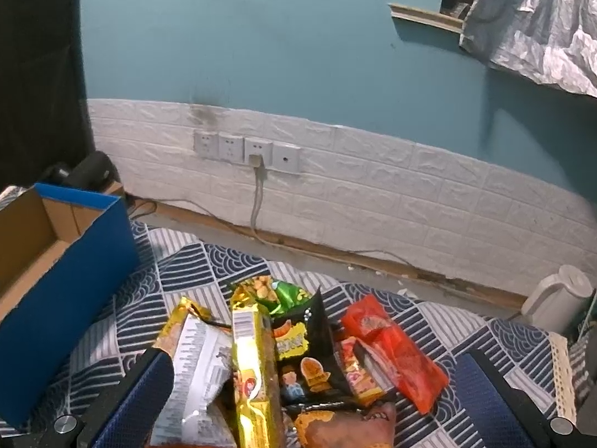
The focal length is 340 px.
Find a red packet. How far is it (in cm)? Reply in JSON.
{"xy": [394, 353], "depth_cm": 33.5}
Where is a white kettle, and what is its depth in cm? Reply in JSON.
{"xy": [559, 298], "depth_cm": 71.9}
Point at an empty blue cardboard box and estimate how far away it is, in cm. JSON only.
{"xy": [49, 276], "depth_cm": 27.8}
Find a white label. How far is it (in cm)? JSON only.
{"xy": [198, 386], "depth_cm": 26.5}
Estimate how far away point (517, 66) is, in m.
0.529
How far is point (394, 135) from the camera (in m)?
0.782
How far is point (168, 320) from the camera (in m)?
0.354
